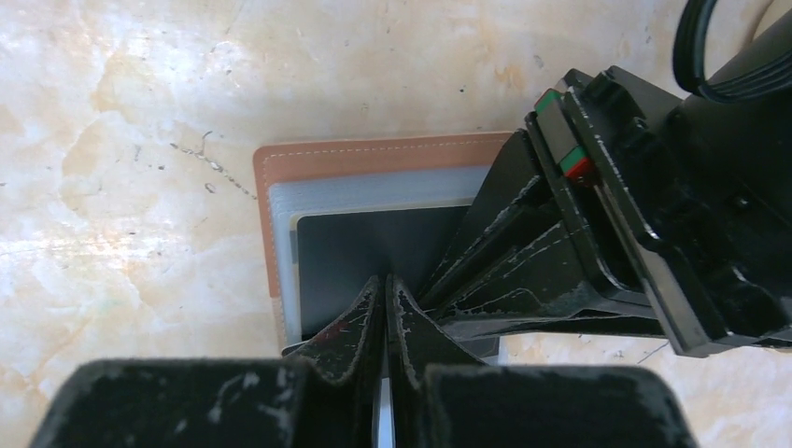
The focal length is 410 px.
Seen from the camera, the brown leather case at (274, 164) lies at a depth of 5.4 in.
